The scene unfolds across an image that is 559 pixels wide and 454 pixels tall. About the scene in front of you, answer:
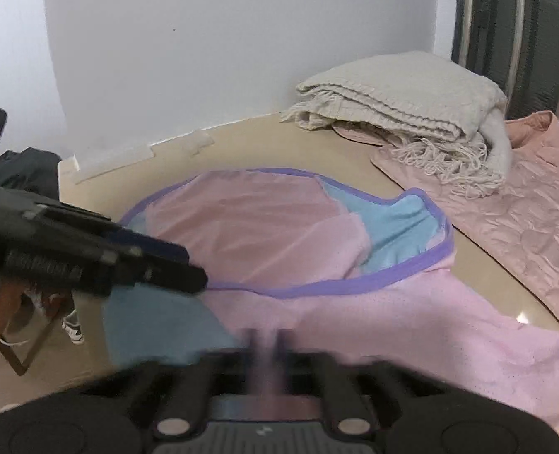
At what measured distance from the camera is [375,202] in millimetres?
285

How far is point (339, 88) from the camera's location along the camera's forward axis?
1.365ft

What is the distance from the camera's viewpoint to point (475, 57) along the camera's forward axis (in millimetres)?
586

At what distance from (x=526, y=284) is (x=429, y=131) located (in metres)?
0.212

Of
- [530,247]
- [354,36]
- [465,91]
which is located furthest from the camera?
[354,36]

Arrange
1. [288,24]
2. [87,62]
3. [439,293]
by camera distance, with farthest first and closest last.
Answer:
[288,24]
[87,62]
[439,293]

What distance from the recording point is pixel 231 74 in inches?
17.26

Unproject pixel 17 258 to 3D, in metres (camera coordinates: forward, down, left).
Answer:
(0.097, 0.010, 0.113)

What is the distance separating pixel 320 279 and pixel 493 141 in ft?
1.011

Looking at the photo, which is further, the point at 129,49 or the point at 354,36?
the point at 354,36

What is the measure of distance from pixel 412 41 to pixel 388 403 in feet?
2.820

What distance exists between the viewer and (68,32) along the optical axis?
259 mm

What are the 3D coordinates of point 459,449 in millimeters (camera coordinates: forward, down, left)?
(40, 41, -36)

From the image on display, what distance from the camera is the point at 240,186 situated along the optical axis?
310mm

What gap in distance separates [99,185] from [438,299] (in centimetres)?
40.7

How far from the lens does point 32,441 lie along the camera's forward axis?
0.109ft

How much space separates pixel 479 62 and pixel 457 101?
0.454m

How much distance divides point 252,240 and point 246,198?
7.2 cm

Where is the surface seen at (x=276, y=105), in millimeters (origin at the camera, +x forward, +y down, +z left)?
(520, -218, 3)

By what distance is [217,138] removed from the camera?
44.6 centimetres

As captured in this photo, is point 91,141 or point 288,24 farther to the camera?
point 288,24

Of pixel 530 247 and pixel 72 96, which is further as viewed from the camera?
pixel 72 96

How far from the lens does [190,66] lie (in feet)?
1.285
